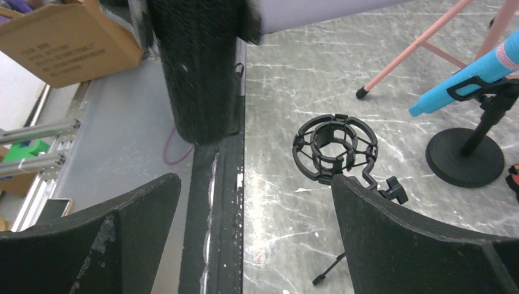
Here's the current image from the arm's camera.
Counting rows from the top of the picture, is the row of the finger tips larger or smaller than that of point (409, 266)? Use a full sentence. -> The row number is smaller for the finger tips.
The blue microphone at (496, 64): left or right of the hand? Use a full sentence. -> Aligning the TCP with the blue microphone at (496, 64) requires a shift to the right.
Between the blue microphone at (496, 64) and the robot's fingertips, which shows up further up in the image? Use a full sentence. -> In the image, the blue microphone at (496, 64) appears further up.
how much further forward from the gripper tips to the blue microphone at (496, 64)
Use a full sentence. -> To be level with the blue microphone at (496, 64), the gripper must still advance 18.3 cm.
